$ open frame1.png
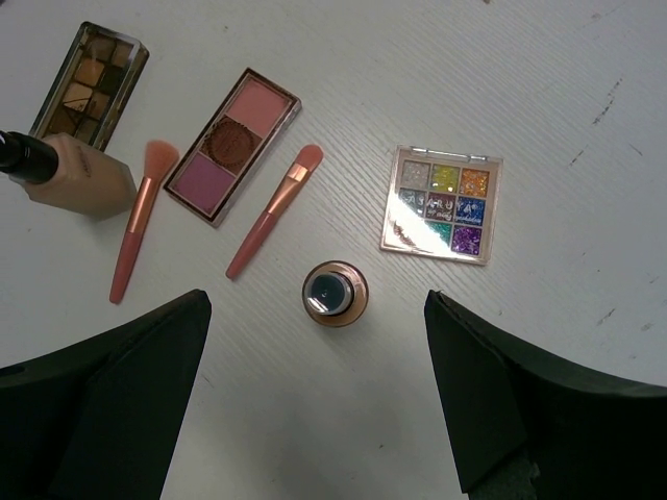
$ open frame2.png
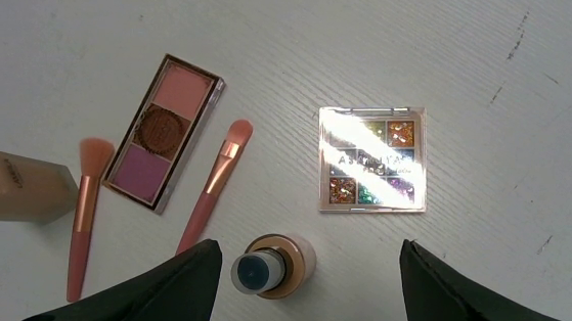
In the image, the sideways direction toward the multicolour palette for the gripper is right.
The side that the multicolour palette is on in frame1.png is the right.
